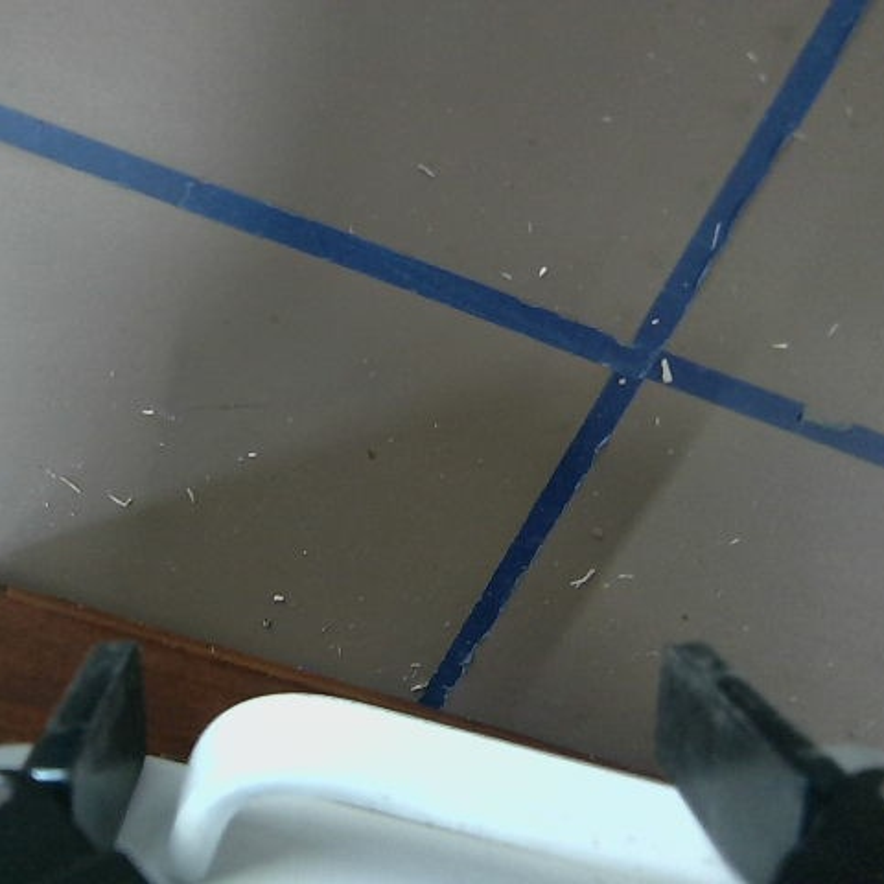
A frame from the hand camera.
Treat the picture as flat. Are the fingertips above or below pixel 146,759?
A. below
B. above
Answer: B
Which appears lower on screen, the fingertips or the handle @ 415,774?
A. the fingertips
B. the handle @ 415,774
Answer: B
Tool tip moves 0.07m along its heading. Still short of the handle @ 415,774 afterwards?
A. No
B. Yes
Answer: A
